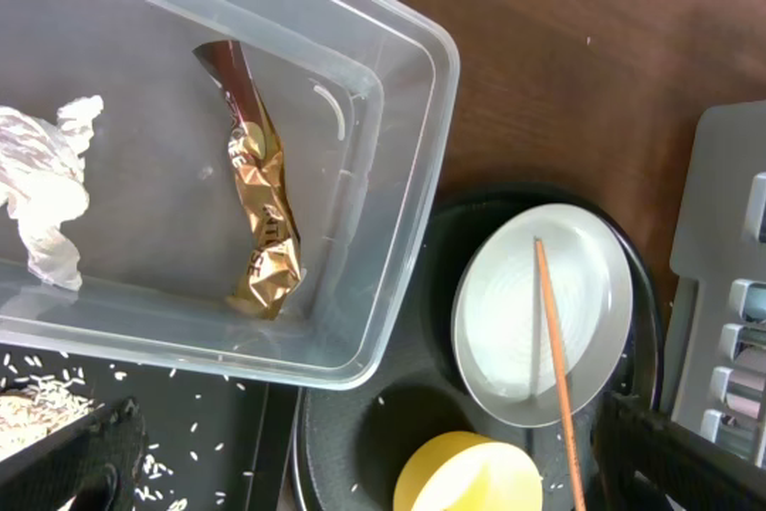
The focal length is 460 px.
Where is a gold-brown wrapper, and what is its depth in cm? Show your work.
Position in the image: (273, 277)
Edges: (233, 41), (270, 318)
Span in the image = sqrt((270 - 233)^2 + (318 - 41)^2) = 279 px
Real span ≈ 15.8 cm
Distance from the camera = focal length * real span / span in the image = 460 * 15.8 / 279 = 26.1 cm
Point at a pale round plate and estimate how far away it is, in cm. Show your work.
Position in the image: (502, 347)
Edges: (509, 422), (575, 207)
Span in the image = sqrt((575 - 509)^2 + (422 - 207)^2) = 225 px
Real span ≈ 18.6 cm
Distance from the camera = focal length * real span / span in the image = 460 * 18.6 / 225 = 38.0 cm
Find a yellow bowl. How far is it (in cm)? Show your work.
Position in the image: (471, 474)
Edges: (402, 471), (536, 471)
Span in the image = 536 - 402 = 134 px
Real span ≈ 10.4 cm
Distance from the camera = focal length * real span / span in the image = 460 * 10.4 / 134 = 35.7 cm
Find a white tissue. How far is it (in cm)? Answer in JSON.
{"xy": [7, 161], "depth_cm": 21.0}
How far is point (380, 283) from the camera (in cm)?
23.2
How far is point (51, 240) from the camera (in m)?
0.24
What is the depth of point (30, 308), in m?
0.19
